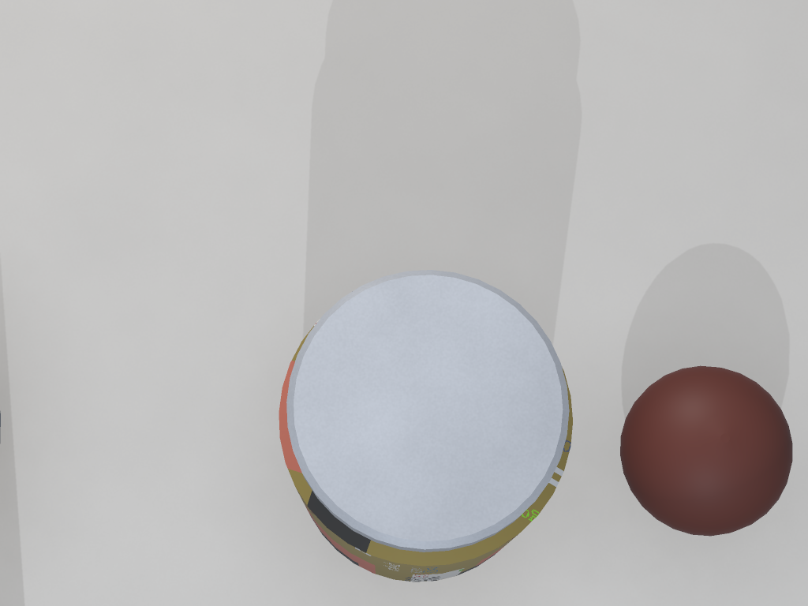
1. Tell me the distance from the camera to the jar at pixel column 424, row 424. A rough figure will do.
Approximately 391 mm.
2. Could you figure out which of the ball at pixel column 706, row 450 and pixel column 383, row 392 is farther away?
The ball at pixel column 706, row 450.
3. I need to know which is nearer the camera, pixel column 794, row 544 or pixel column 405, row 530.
Pixel column 405, row 530.
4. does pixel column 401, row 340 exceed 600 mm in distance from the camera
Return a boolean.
False
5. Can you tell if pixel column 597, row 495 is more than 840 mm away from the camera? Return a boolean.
False
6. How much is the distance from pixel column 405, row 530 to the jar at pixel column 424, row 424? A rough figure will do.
Approximately 29 mm.
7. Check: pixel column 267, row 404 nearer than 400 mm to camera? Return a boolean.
False
